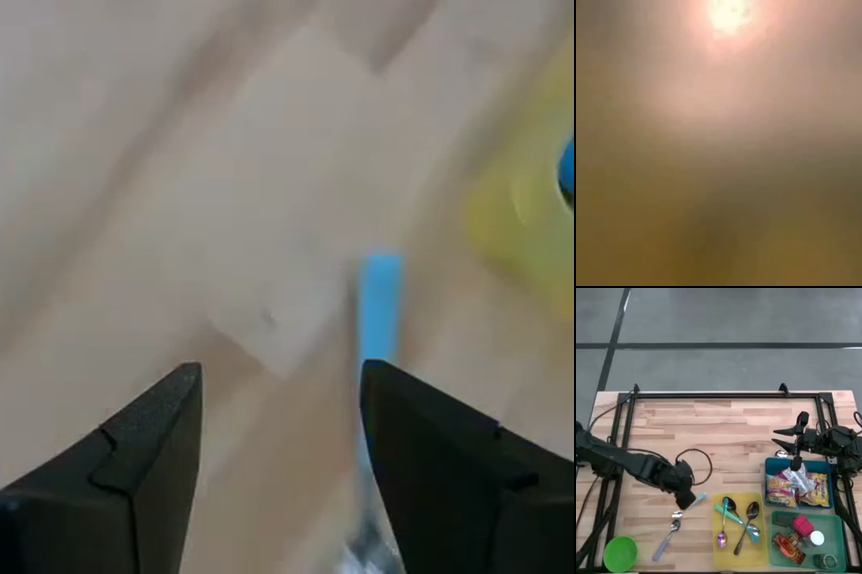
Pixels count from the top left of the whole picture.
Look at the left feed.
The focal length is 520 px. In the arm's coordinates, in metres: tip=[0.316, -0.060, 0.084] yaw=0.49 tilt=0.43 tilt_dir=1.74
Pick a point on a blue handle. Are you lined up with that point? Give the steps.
Blue handle: pixel (378, 311)
Spot straight below the gripper: (227, 354)
Offset right in the image ≈ 0.058 m
Offset up in the image ≈ 0.018 m
Image right, in the arm's axes = (cos(yaw), sin(yaw)) = (cos(0.49), sin(0.49)) = (0.882, 0.471)
Image up, in the arm's axes = (-sin(yaw), cos(yaw)) = (-0.471, 0.882)
Move = offset right * image right + offset up * image up = 0.058 * (0.882, 0.471) + 0.018 * (-0.471, 0.882) = (0.043, 0.043) m
Goal = tip + move = (0.316, -0.060) + (0.043, 0.043) = (0.359, -0.017) m
Length of the move = sqrt(0.043^2 + 0.043^2) = 0.061 m
Lined up (within 0.02 m)? 0.061 >= 0.02, so no
